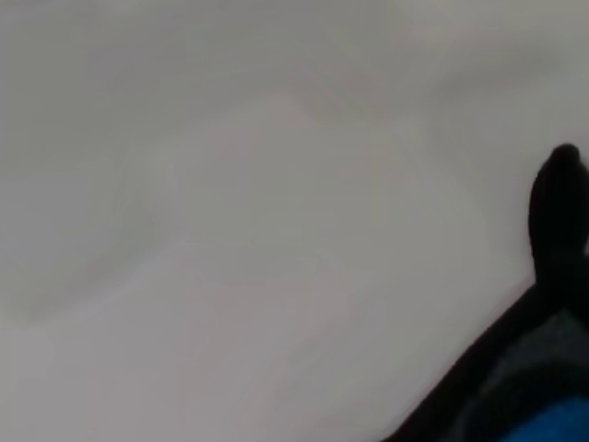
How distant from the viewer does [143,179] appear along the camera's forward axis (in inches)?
10.53

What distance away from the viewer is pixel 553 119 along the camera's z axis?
238 millimetres

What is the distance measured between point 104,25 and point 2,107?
0.134ft

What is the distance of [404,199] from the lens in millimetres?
239

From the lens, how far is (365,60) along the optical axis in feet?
0.865

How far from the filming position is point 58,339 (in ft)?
0.821

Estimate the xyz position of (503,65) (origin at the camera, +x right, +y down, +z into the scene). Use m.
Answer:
(0.055, -0.041, 0.250)

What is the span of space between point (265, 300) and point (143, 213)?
47 millimetres

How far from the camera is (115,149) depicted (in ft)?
0.905

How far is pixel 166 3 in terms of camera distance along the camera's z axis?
11.72 inches

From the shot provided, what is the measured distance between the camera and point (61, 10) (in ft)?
1.019

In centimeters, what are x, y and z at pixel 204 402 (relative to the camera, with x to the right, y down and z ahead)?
(-2.2, 4.4, 22.9)

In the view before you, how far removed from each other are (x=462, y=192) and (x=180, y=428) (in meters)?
0.090

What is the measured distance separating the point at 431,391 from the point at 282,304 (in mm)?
44

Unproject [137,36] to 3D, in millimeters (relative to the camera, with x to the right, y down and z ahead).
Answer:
(-49, -57, 295)

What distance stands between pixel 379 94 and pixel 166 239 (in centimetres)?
7.0

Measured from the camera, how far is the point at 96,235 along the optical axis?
0.863 feet
